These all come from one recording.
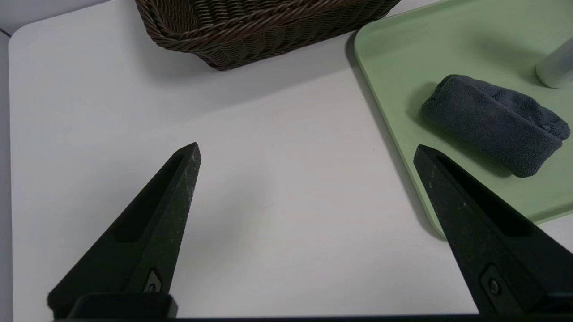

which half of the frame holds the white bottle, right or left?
right
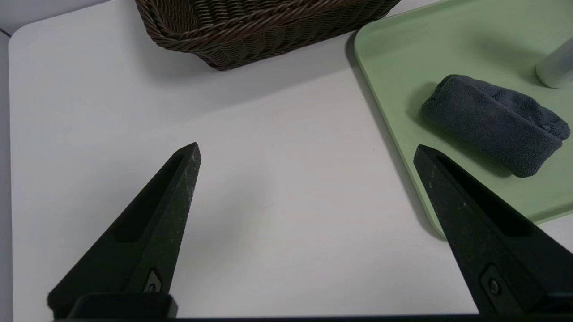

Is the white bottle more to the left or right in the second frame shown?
right
